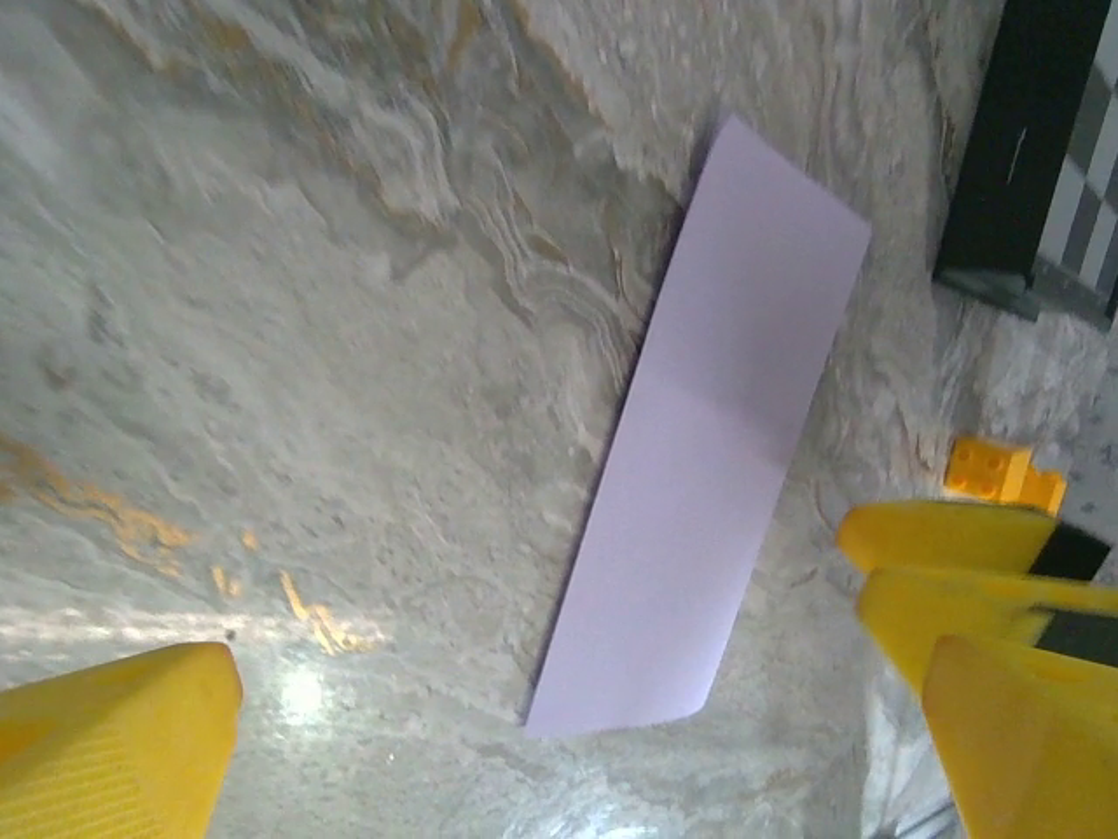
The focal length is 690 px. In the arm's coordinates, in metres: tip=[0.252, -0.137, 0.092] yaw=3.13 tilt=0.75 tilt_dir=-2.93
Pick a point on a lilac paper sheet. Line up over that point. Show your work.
Lilac paper sheet: pixel (766, 261)
Where the gripper would land: (331, 502)
Error right in the image ≈ 0.159 m
Error up in the image ≈ 0.044 m
Image right, in the arm's axes = (cos(yaw), sin(yaw)) = (cos(3.13), sin(3.13)) = (-1.000, 0.012)
Image up, in the arm's axes = (-sin(yaw), cos(yaw)) = (-0.012, -1.000)
Move = error right * image right + error up * image up = 0.159 * (-1.000, 0.012) + 0.044 * (-0.012, -1.000) = (-0.160, -0.042) m
Target = tip + move = (0.252, -0.137) + (-0.160, -0.042) = (0.092, -0.179) m
Length of the move = sqrt((-0.160)^2 + (-0.042)^2) = 0.165 m
Lined up before the move (within 0.02 m)? 0.165 >= 0.02, so no
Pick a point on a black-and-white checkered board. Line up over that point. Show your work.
Black-and-white checkered board: pixel (1080, 226)
Where the gripper would land: (331, 502)
Error right in the image ≈ 0.363 m
Error up in the image ≈ 0.053 m
Image right, in the arm's axes = (cos(yaw), sin(yaw)) = (cos(3.13), sin(3.13)) = (-1.000, 0.012)
Image up, in the arm's axes = (-sin(yaw), cos(yaw)) = (-0.012, -1.000)
Move = error right * image right + error up * image up = 0.363 * (-1.000, 0.012) + 0.053 * (-0.012, -1.000) = (-0.364, -0.049) m
Target = tip + move = (0.252, -0.137) + (-0.364, -0.049) = (-0.112, -0.186) m
Length of the move = sqrt((-0.364)^2 + (-0.049)^2) = 0.367 m
Lined up before the move (within 0.02 m)? 0.367 >= 0.02, so no
